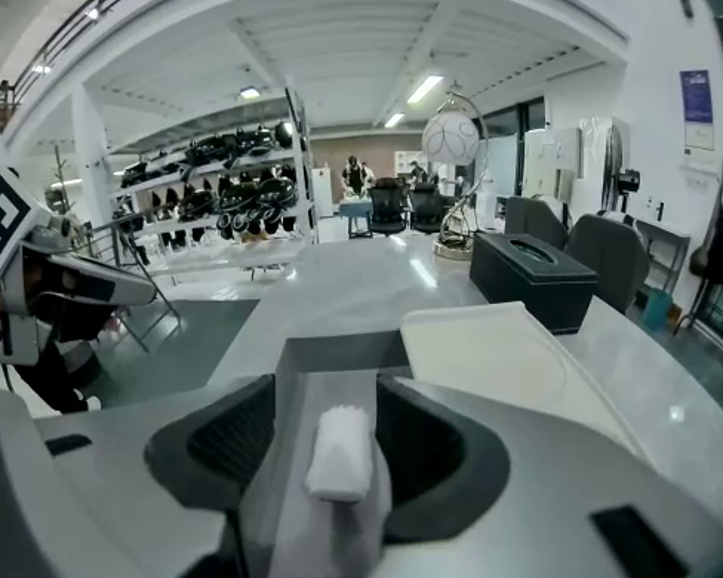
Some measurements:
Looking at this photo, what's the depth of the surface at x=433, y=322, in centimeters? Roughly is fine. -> 22 cm
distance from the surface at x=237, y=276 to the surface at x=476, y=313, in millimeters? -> 2790 mm
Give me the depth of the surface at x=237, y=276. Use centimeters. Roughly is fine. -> 248 cm
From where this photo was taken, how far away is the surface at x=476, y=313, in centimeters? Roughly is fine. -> 22 cm
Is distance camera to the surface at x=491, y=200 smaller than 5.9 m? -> yes
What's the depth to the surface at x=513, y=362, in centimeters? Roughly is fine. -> 16 cm
